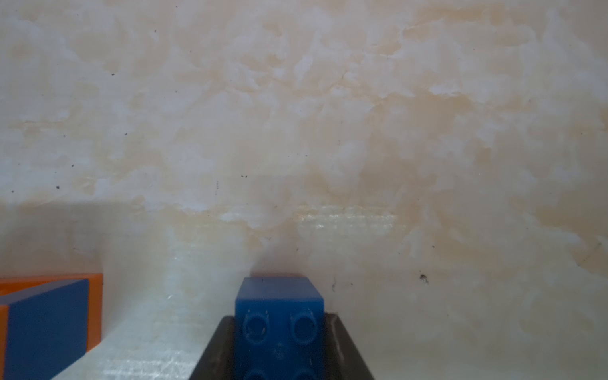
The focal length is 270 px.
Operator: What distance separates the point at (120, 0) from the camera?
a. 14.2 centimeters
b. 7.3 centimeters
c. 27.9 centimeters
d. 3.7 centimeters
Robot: a. 14.2 centimeters
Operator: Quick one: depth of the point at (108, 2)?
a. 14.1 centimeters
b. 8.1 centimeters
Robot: a. 14.1 centimeters
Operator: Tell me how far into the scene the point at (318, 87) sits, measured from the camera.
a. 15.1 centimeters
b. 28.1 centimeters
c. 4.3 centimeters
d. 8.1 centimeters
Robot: a. 15.1 centimeters
